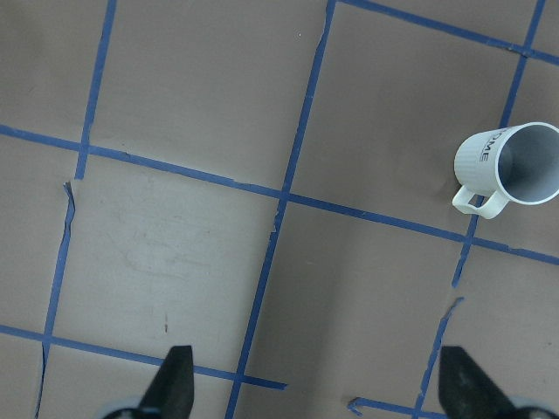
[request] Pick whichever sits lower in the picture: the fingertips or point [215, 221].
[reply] The fingertips are lower in the picture.
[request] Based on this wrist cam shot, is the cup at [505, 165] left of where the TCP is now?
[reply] no
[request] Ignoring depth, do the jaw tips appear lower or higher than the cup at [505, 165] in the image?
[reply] In the image, the jaw tips appear lower than the cup at [505, 165].
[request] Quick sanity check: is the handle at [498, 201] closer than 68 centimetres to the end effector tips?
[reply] yes
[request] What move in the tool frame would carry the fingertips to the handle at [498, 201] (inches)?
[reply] Move 8.3 inches to the right, 1.6 inches up and 10.3 inches forward.
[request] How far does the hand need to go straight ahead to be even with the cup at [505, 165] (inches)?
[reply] 13.7 inches along the approach axis.
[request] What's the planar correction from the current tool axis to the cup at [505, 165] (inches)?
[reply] The in-plane displacement from the gripper axis to the cup at [505, 165] amounts to 10.4 inches to the right and 3.1 inches up.
